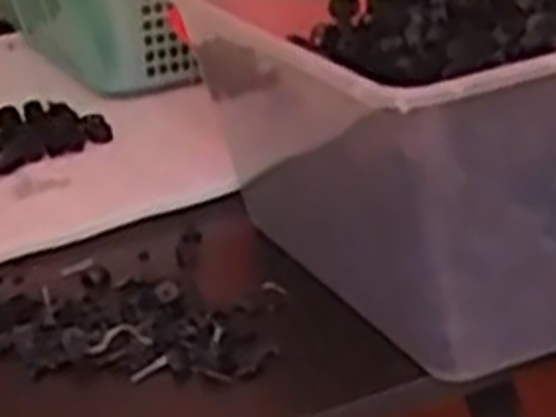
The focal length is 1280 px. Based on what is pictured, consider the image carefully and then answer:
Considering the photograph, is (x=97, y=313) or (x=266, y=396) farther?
(x=97, y=313)

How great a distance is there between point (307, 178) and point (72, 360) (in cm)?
19.2

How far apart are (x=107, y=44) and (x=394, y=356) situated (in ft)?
1.519

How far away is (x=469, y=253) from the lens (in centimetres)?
52.5

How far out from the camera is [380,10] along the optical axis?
755 millimetres

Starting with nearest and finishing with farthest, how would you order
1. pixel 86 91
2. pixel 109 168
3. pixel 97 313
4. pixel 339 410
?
1. pixel 339 410
2. pixel 97 313
3. pixel 109 168
4. pixel 86 91

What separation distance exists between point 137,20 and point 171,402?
43.0 centimetres

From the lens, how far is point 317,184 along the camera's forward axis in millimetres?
739

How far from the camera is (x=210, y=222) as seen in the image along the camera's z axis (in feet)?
2.561

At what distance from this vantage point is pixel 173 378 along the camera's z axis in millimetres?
609

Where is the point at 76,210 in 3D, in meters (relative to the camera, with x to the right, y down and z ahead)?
(-0.129, 0.002, 0.834)

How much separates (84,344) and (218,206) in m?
0.179

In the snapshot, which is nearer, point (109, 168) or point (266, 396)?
point (266, 396)

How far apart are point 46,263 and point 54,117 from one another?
235 millimetres

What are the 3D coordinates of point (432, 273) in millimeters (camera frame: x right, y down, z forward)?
(65, 28, 540)

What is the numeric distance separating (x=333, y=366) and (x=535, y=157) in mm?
150

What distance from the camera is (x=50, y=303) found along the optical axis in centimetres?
66.1

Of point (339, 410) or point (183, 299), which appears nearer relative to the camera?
point (339, 410)

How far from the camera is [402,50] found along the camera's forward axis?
2.315ft

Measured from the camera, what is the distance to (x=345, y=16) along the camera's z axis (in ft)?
2.480

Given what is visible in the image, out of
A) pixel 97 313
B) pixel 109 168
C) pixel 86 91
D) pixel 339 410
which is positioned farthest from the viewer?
pixel 86 91

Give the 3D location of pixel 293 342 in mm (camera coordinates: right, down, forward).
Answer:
(8, 65, 622)

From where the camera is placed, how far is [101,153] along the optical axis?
89.5cm
